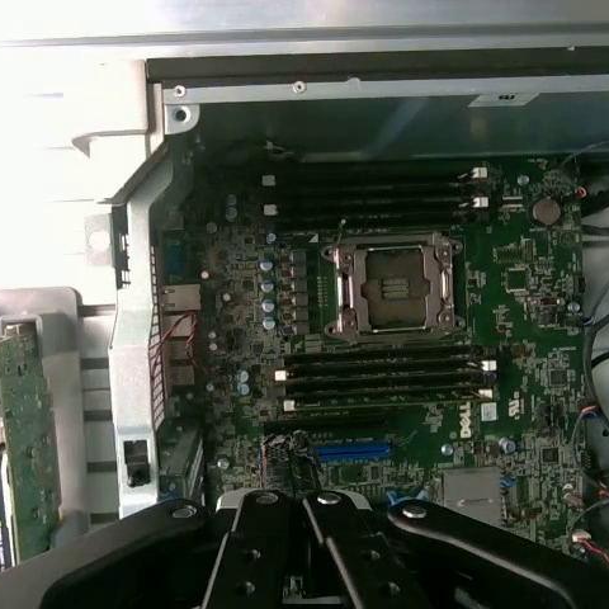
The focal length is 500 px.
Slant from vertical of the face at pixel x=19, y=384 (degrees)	2
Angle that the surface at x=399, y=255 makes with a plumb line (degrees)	88
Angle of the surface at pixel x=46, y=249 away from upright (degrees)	90
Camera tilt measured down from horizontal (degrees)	85
